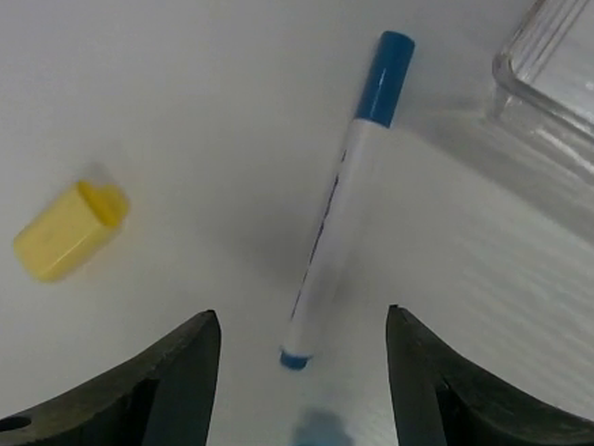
Set the gripper width for the blue cap at (386, 78): how wide is it in centimetres? -> 1.2 centimeters
how long is the yellow cap at (87, 214)
[centimetres] -> 4.7 centimeters
how big is the blue cap at (386, 78) lengthwise
[centimetres] -> 3.0 centimeters
4.5 centimeters of clearance, enough for the yellow cap at (87, 214)? Answer yes or no. -> yes
